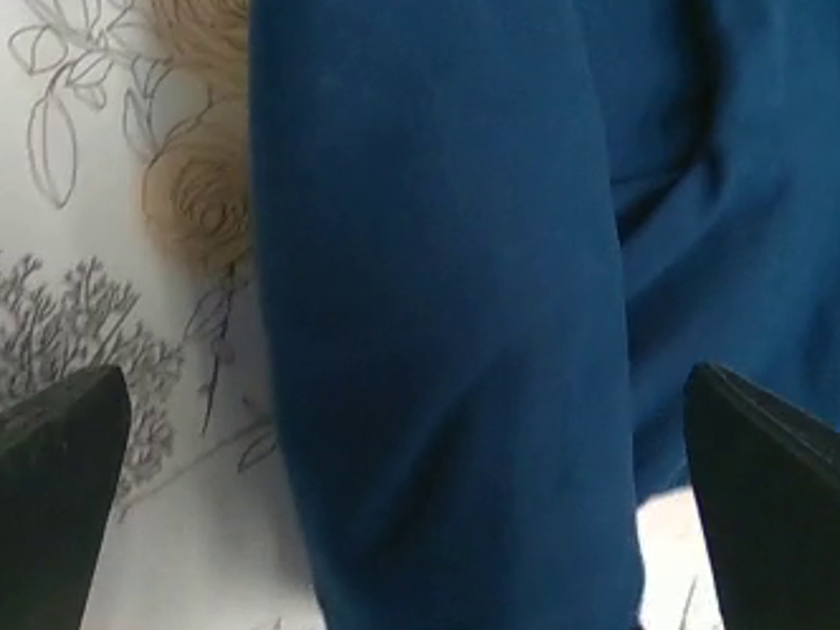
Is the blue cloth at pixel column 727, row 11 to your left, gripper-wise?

No.

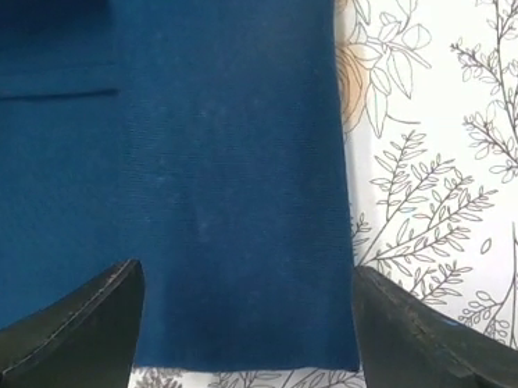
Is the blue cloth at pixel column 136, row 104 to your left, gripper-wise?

Yes.

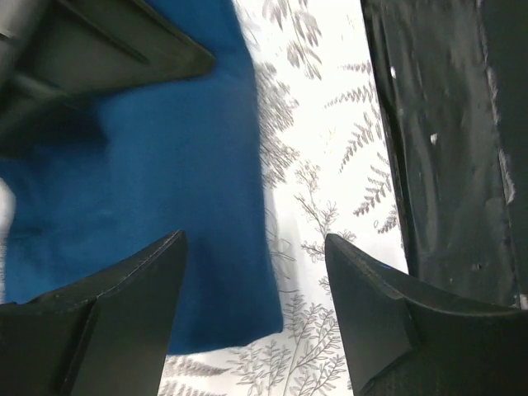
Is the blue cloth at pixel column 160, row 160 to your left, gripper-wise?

Yes.

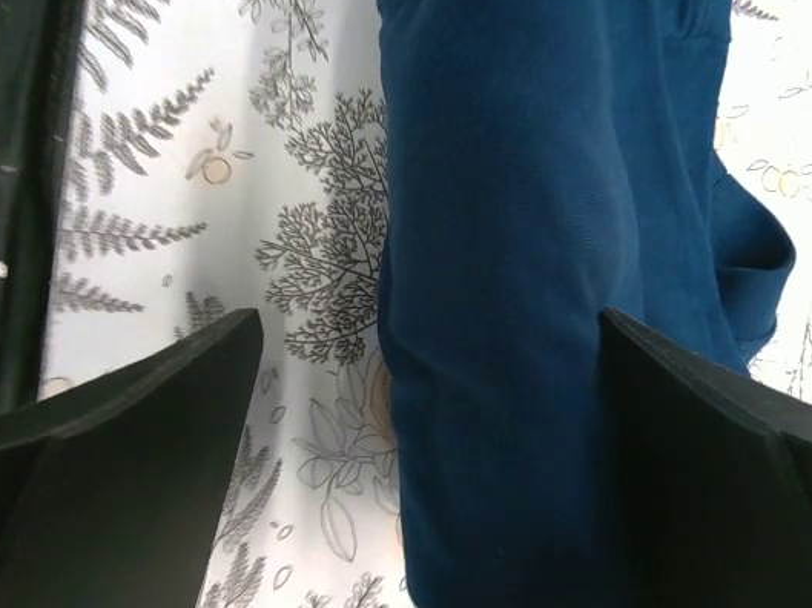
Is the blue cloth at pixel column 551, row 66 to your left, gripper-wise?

No.

